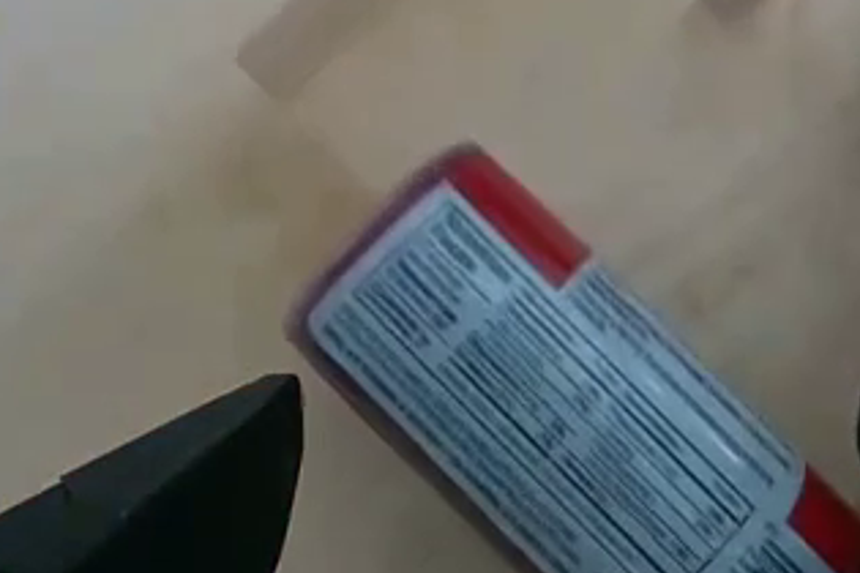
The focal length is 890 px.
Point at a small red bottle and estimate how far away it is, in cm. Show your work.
Position in the image: (599, 467)
Edges: (527, 569), (715, 379)
Apparent size = √((715 − 527)² + (569 − 379)²) = 267 px
Real size ≈ 3.1 cm
Distance = focal length × real size ÷ apparent size = 890 × 3.1 ÷ 267 = 10.3 cm
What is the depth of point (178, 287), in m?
0.13
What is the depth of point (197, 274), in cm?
12.7
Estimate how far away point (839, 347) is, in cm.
13.5
